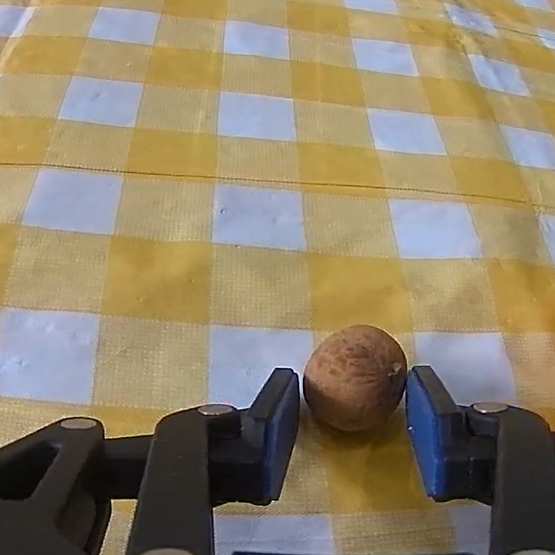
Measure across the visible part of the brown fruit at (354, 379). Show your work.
Physical size ≈ 2.7 cm
Opposite edges: (329, 425), (382, 330)
Size in the image = √((382 − 329)² + (425 − 330)²) = 109 px
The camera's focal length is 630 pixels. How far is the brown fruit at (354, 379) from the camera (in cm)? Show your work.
Distance from the camera = focal length × physical size / size in the image = 630 × 2.7 / 109 = 15.6 cm
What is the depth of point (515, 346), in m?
0.197
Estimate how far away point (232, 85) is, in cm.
25.0
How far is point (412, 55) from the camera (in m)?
0.300
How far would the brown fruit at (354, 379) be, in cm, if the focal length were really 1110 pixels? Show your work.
Distance from the camera = focal length × physical size / size in the image = 1110 × 2.7 / 109 = 27.5 cm
